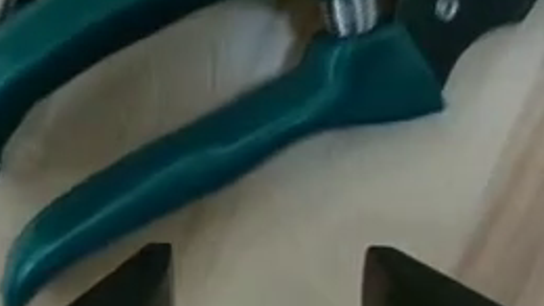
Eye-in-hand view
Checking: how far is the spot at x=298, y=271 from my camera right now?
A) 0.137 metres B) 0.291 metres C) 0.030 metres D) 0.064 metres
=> A) 0.137 metres
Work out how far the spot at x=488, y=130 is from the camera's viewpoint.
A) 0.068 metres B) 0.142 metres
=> B) 0.142 metres
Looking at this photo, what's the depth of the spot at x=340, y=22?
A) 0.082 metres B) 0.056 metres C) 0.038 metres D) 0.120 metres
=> D) 0.120 metres
